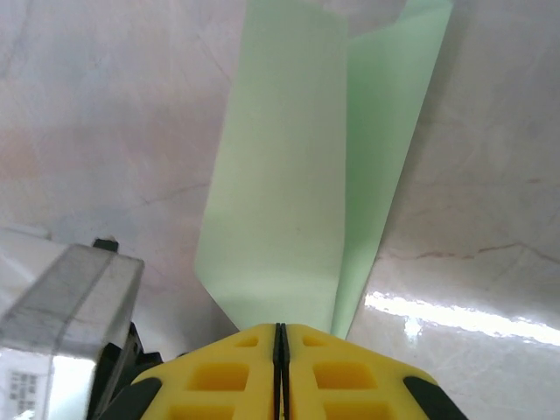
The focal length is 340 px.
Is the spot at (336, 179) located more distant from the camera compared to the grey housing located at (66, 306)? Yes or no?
yes
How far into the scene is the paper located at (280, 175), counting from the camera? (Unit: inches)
4.8
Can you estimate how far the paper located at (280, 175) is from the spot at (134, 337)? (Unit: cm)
11.2
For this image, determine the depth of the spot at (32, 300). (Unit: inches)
3.5
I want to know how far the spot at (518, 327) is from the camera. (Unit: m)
0.097
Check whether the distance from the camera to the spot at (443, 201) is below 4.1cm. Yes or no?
no
